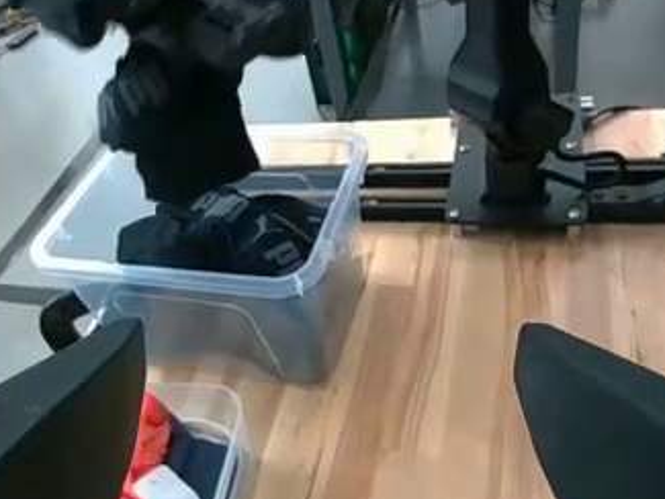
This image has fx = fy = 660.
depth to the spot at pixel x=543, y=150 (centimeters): 62
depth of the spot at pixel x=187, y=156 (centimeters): 44
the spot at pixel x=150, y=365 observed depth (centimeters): 62
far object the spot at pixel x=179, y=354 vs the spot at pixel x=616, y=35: spot at pixel x=616, y=35
